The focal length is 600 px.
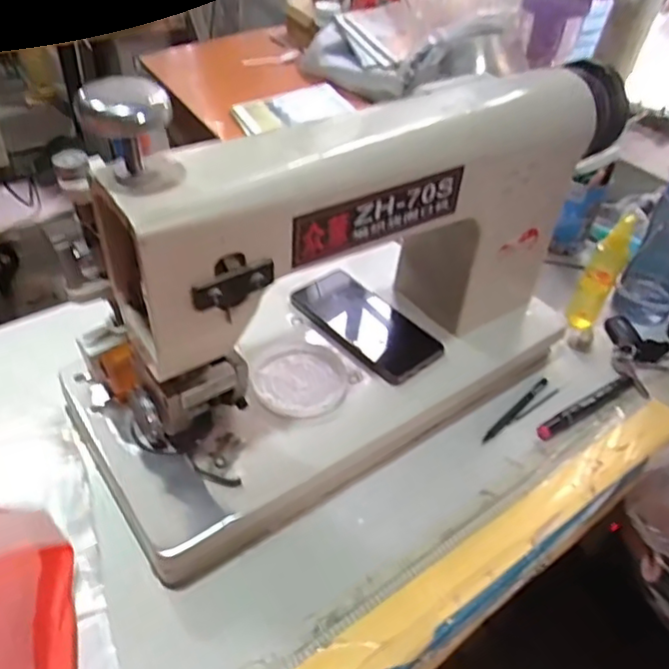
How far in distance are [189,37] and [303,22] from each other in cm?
59.8

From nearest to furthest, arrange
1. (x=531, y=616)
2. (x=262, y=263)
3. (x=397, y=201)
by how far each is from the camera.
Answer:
(x=262, y=263), (x=397, y=201), (x=531, y=616)

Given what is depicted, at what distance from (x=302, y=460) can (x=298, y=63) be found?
1021 millimetres

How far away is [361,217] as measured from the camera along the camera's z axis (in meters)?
0.452

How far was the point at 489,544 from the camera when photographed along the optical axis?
533mm

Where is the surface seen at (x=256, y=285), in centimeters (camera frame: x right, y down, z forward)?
(-5.5, -3.4, 41.9)

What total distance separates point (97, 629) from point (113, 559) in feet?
0.175

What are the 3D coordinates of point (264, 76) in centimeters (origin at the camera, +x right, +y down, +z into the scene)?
(-16.5, -60.6, 141.1)

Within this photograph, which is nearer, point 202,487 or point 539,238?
point 202,487

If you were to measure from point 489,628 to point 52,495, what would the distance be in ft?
3.293

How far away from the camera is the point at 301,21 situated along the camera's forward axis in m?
1.385

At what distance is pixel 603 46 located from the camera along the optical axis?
1177 millimetres

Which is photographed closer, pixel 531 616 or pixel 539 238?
pixel 539 238

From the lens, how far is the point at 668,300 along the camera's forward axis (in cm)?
78.9

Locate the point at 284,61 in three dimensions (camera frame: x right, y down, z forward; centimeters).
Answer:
(-11.4, -61.5, 135.4)

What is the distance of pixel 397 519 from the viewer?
0.543m

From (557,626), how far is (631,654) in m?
0.125

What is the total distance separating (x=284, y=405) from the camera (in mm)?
565

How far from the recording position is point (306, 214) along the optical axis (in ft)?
1.369

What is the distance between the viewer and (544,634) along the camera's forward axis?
1.129m

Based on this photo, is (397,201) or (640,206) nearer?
(397,201)

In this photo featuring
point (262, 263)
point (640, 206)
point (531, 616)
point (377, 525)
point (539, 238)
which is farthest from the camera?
point (531, 616)

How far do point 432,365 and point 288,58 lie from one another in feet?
3.295
